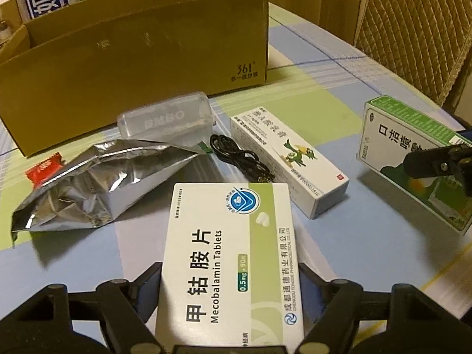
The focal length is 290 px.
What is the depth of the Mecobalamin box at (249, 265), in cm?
14.3
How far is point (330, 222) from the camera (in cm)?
22.4
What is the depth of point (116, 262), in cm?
20.9
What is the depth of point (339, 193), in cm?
22.3
